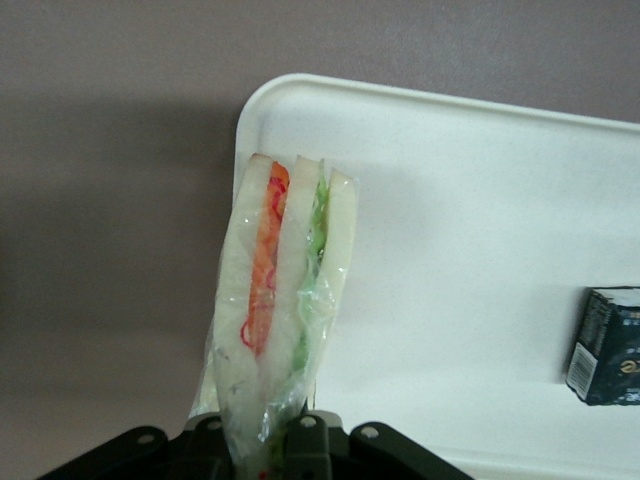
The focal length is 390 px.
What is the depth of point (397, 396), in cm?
28.3
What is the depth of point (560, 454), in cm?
30.1
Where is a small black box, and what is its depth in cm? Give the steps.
Location: (603, 375)
Edge pixels: (603, 288), (603, 404)
Apparent span = 404 - 288 = 116 px
Real span ≈ 7.6 cm
Distance = focal length × real span / apparent span = 390 × 7.6 / 116 = 25.6 cm
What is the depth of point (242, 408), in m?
0.117
